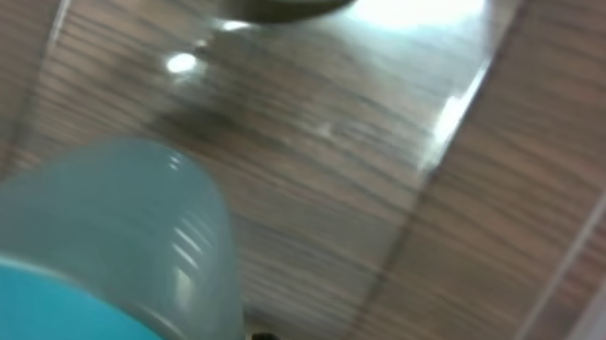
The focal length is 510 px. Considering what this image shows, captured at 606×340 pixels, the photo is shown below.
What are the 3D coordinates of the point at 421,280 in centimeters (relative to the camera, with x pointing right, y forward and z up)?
(4.9, 22.4, -4.7)

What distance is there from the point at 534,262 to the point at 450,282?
0.035m

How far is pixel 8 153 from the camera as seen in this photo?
199mm

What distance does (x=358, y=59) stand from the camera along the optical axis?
0.204 meters

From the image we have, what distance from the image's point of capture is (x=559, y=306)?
0.230 metres

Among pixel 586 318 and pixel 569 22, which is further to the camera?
pixel 586 318

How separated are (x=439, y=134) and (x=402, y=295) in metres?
0.070

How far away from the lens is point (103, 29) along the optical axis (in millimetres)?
193

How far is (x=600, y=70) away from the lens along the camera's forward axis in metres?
0.212

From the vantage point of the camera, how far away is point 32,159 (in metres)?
0.200

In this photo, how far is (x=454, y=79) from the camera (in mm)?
208

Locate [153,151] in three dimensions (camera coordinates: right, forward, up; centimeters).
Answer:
(-5.9, 19.6, 0.7)

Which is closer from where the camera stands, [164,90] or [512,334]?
[164,90]

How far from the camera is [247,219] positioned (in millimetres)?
212

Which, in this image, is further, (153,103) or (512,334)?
(512,334)

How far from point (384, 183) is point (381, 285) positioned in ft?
0.147

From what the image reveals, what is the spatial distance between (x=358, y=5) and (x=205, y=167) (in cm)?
8.7

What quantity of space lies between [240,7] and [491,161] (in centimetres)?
11.8

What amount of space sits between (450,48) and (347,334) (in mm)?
126

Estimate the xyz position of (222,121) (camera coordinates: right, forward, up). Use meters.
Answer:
(-0.033, 0.204, 0.019)

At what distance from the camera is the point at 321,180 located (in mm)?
212
